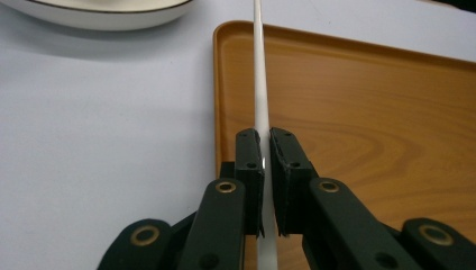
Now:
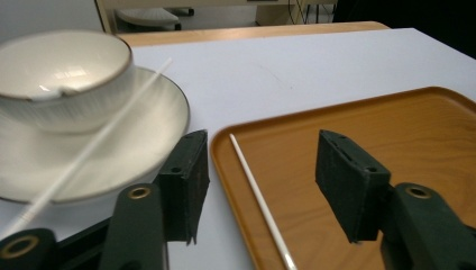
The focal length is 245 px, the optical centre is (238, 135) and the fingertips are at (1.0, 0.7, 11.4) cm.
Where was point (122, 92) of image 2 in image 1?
out of view
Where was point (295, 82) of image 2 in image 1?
[337, 19]
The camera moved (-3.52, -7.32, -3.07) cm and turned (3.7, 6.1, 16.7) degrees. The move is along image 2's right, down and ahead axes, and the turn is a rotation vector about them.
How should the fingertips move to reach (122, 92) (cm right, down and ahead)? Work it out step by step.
Same point in image 1: out of view, so can't triangulate
Depth by eye ≈ 21.3 cm
Right of the camera = (x − centre x) × depth / focal length = (122 − 238) × 21.3 / 245 = -10.1 cm
Down from the camera = (y − centre y) × depth / focal length = (92 − 135) × 21.3 / 245 = -3.7 cm
Offset = (right, down, depth) − fingertips = (-10.1, -3.7, 21.3) − (1.0, 0.7, 11.4) = (-11.1, -4.4, 9.9) cm
If I closed now, would that point be between the fingertips? no
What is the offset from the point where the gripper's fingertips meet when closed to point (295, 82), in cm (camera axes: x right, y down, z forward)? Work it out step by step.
Same point in image 1: (337, 19)
Lens distortion: small
With the camera's turn undone = (337, 19) rotated by (-3.7, -6.1, -16.7) degrees = (273, 22)
Parallax in y = 22 − 82 = -60 px
Pixels from centre = 22 − 135 = -113 px
Depth = (focal length × move down − pixels from centre × move ahead) / parallax = (245 × (-7.32) − (-113) × (-3.07)) / (-60) = (-1793.4 − 346.91) / (-60) = -2140.31 / (-60) = 35.7 cm
Right of the camera = (x − centre x) × depth / focal length = (295 − 238) × 35.7 / 245 = 8.3 cm
Down from the camera = (y − centre y) × depth / focal length = (82 − 135) × 35.7 / 245 = -7.7 cm
Offset = (right, down, depth) − fingertips = (8.3, -7.7, 35.7) − (1.0, 0.7, 11.4) = (7.3, -8.4, 24.3) cm
If I closed now, would that point be between the fingertips? no
